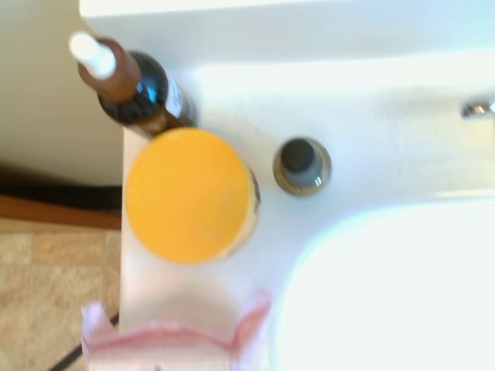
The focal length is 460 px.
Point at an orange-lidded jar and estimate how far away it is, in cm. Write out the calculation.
Location: (188, 193)
Edges: (140, 241), (238, 155)
Span in the image = √((238 - 140)² + (241 - 155)²) = 130 px
Actual span ≈ 6.9 cm
Distance = focal length · actual span / span in the image = 460 · 6.9 / 130 = 24.4 cm
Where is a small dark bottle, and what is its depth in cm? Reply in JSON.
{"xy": [302, 165], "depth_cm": 24.3}
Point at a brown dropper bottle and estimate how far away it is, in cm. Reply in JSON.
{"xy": [133, 83], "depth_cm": 22.4}
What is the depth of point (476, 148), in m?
0.280
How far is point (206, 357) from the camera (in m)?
0.268
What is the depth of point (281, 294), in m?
0.288
